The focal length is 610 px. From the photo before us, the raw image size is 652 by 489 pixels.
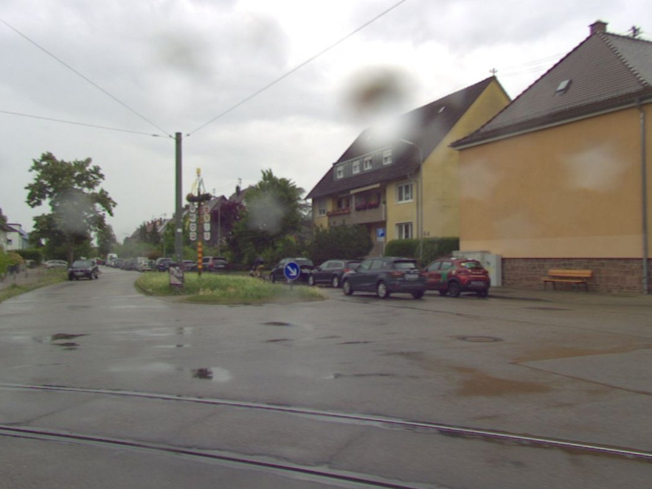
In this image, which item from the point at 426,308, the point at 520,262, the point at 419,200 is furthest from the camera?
the point at 419,200

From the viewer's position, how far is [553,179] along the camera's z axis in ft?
82.9

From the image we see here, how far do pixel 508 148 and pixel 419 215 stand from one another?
43.2ft

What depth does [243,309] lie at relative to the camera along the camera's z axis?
17.9 meters

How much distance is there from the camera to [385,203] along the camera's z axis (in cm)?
4438

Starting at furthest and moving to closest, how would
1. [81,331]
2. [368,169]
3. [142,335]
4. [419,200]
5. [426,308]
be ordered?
[368,169] > [419,200] > [426,308] > [81,331] > [142,335]

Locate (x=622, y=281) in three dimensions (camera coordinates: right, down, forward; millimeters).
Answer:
(10688, 1305, 22640)

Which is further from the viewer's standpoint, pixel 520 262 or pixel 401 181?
pixel 401 181

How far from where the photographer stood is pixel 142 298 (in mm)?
25654

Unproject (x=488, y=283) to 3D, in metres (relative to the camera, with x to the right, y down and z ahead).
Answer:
(6.25, 1.45, 23.85)

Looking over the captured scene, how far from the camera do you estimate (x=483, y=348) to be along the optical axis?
958 centimetres

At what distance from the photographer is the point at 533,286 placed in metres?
26.4

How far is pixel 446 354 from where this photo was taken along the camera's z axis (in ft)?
30.0

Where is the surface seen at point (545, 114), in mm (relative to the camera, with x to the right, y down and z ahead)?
(9116, -5257, 25969)

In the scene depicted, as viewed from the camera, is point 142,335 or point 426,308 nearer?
point 142,335

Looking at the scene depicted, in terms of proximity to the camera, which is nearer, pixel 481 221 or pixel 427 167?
pixel 481 221

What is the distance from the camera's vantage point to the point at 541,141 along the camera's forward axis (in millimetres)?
25847

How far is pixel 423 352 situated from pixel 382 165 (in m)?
37.7

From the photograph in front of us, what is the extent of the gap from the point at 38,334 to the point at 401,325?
289 inches

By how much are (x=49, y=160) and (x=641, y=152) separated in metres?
56.9

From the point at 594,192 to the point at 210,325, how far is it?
16.9 metres

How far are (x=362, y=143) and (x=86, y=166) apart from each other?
2996 centimetres

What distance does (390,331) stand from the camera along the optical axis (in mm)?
11960
